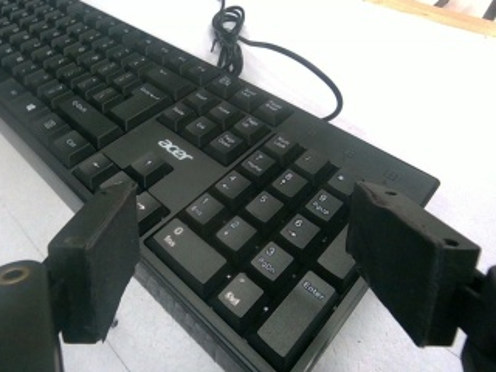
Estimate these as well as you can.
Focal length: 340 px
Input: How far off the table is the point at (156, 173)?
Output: 0.7 inches
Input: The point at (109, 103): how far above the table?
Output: 0.8 inches
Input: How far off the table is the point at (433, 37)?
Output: 0.0 inches
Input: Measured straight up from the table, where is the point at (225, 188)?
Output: 0.7 inches
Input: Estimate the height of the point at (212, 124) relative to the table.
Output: 0.8 inches
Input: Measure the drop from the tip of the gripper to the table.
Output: 2.0 inches
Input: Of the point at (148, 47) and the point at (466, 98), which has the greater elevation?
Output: the point at (148, 47)
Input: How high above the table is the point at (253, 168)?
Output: 0.8 inches
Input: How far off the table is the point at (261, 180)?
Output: 0.8 inches
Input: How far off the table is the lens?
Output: 5.5 inches
